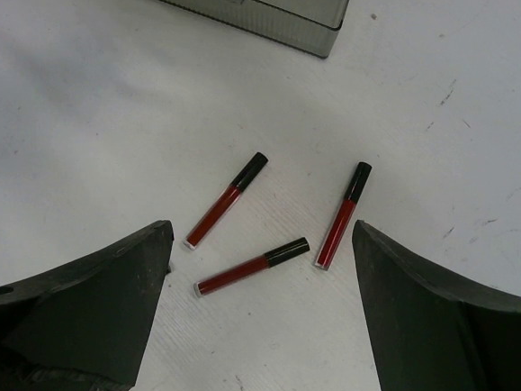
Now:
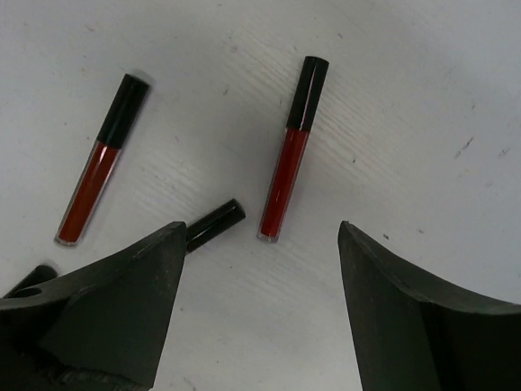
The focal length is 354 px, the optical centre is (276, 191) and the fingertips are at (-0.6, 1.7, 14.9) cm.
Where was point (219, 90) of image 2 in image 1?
[305, 172]
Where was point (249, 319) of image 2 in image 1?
[296, 331]
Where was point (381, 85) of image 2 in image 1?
[399, 187]
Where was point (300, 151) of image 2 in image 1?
[349, 214]
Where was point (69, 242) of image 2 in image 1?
[191, 246]
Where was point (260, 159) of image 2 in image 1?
[322, 216]
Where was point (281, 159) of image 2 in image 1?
[336, 217]
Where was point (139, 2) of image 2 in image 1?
[271, 119]
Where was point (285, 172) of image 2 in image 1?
[339, 225]
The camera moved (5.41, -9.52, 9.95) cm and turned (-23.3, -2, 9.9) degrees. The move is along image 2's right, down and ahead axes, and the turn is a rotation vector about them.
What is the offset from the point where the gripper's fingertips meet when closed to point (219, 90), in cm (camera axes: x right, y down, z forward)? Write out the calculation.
Same point in image 1: (305, 172)
Lens distortion: small
With the camera's turn undone = (305, 172) rotated by (23.3, 2, -9.9) degrees = (304, 9)
Disparity in x = 304 - 219 = 85 px
Pixels from centre = 304 - 276 = 28 px
Depth = (focal length · move right - pixels from centre · move ahead) / disparity = (354 · 5.41 - 28 · 9.95) / 85 = (1915.14 - 278.6) / 85 = 1636.54 / 85 = 19.3 cm
Right of the camera = (x - centre x) · depth / focal length = (219 - 276) · 19.3 / 354 = -3.1 cm
Down from the camera = (y - centre y) · depth / focal length = (90 - 191) · 19.3 / 354 = -5.5 cm
From the fingertips = (right, down, depth) - fingertips = (-3.1, -5.5, 19.3) - (-0.6, 1.7, 14.9) = (-2.5, -7.2, 4.4) cm
Between the fingers? no
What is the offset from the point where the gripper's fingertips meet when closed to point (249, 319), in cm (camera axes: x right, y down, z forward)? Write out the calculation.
Same point in image 1: (296, 331)
Lens distortion: small
With the camera's turn undone = (296, 331) rotated by (23.3, 2, -9.9) degrees = (317, 175)
Disparity in y = 175 - 319 = -144 px
Pixels from centre = 175 - 191 = -16 px
Depth = (focal length · move down - pixels from centre · move ahead) / disparity = (354 · (-9.52) - (-16) · 9.95) / (-144) = (-3370.08 - (-159.2)) / (-144) = -3210.88 / (-144) = 22.3 cm
Right of the camera = (x - centre x) · depth / focal length = (249 - 276) · 22.3 / 354 = -1.7 cm
Down from the camera = (y - centre y) · depth / focal length = (319 - 191) · 22.3 / 354 = 8.1 cm
From the fingertips = (right, down, depth) - fingertips = (-1.7, 8.1, 22.3) - (-0.6, 1.7, 14.9) = (-1.1, 6.4, 7.4) cm
Between the fingers? no
